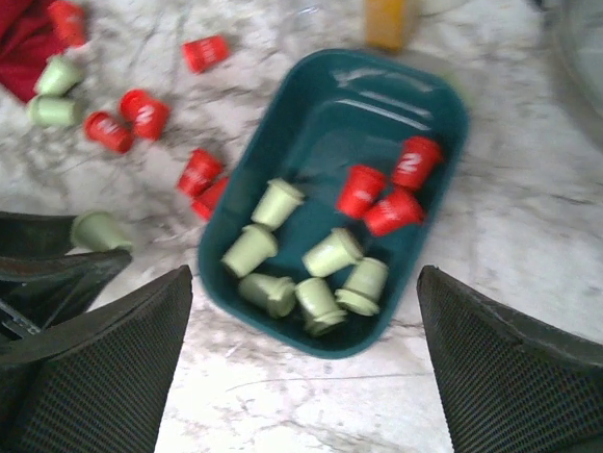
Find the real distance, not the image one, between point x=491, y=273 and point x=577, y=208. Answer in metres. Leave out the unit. 0.096
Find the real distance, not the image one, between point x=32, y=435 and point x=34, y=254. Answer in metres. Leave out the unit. 0.294
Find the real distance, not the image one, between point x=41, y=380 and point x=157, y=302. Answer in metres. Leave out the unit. 0.049
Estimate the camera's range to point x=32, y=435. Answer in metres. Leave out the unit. 0.065
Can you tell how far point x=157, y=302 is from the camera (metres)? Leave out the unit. 0.115
